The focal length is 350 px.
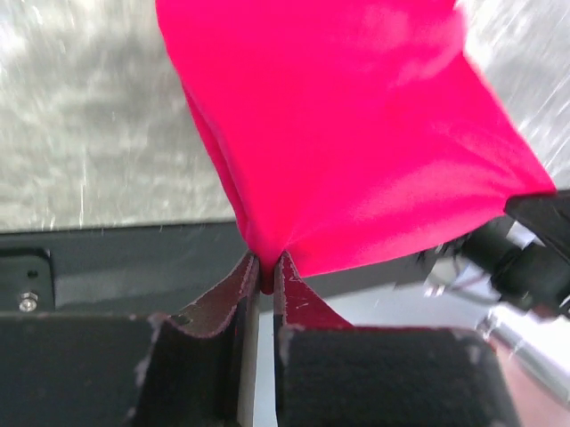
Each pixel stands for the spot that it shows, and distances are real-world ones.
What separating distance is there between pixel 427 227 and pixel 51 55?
0.240m

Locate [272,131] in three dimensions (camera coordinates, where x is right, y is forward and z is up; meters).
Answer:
(-0.008, 0.229, 0.056)

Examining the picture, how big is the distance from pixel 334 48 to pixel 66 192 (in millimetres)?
206

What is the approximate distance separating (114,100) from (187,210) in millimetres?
96

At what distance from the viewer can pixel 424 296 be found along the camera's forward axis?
0.549 metres

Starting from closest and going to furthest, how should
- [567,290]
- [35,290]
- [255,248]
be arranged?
[255,248] < [35,290] < [567,290]

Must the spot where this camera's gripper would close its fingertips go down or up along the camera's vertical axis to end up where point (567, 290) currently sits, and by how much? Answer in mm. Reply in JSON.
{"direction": "down", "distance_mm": 65}

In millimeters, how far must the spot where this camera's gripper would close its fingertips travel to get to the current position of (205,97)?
118

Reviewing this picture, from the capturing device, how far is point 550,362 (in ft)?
2.128

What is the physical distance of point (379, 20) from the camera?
250 millimetres

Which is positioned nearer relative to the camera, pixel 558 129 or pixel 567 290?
pixel 567 290

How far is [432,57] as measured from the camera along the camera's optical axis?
27.5 centimetres

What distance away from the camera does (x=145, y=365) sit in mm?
31

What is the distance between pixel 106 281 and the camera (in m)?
0.271

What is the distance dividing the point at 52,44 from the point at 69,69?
13mm

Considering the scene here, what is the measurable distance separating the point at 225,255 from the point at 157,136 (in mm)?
124

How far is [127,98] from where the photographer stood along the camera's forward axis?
0.702 ft

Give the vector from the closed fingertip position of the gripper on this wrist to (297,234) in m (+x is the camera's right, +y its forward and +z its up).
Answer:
(0.012, 0.002, 0.010)

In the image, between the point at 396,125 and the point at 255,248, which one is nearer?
the point at 255,248

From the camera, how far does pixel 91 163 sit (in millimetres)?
224

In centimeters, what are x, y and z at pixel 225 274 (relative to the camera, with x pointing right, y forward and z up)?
(-5.4, 32.3, -5.4)

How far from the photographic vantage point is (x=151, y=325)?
1.31 inches

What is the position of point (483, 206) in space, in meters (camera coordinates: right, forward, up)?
(0.143, 0.248, 0.006)

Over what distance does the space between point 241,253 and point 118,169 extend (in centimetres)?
13.2

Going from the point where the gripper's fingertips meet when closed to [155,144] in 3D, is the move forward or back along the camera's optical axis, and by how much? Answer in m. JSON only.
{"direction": "forward", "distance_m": 0.088}

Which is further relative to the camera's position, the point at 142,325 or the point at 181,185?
the point at 181,185

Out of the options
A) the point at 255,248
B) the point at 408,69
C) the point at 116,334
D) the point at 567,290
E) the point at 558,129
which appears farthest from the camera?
the point at 558,129
